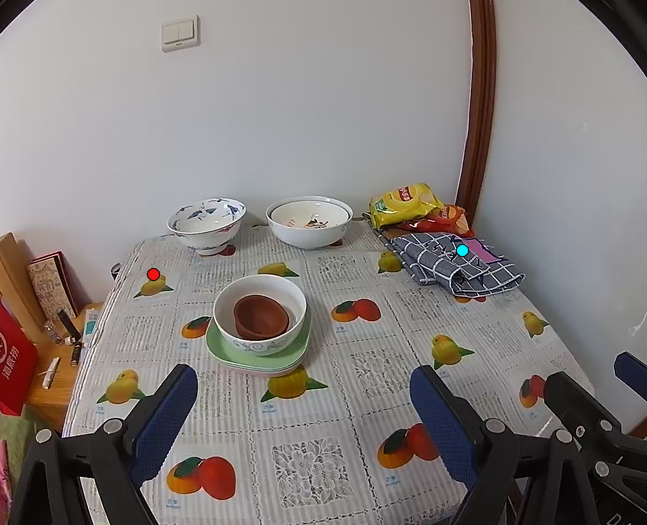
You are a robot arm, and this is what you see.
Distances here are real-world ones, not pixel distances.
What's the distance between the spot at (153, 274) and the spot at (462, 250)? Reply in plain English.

I get 69.0 cm.

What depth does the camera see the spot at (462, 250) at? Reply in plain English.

I'd say 59.0 cm.

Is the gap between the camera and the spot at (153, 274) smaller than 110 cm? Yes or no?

Yes.

